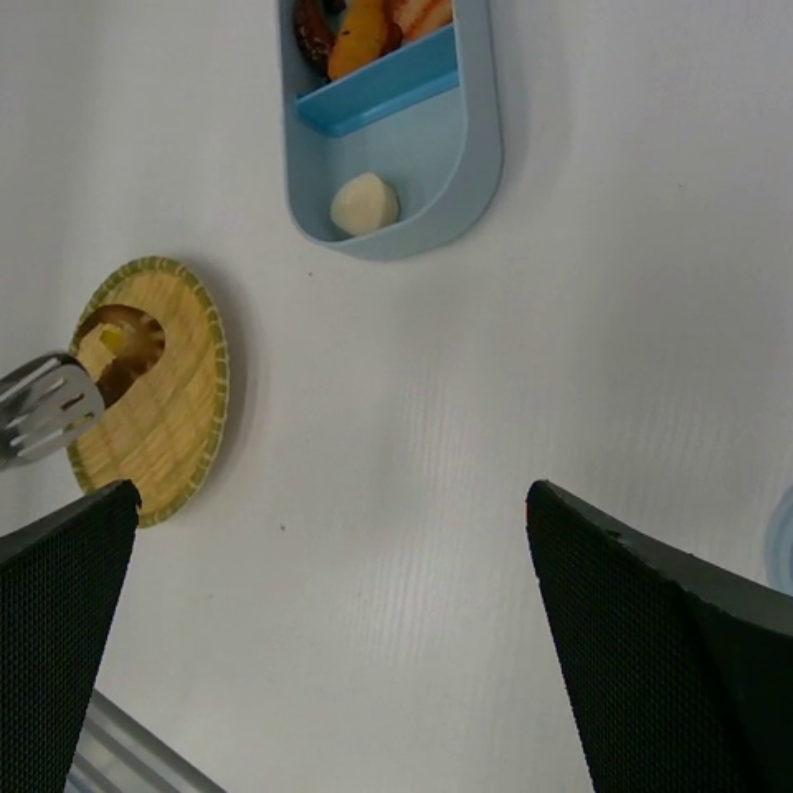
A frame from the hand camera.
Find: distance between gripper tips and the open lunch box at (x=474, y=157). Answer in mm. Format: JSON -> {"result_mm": 185}
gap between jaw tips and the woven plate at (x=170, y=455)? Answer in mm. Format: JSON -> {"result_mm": 288}
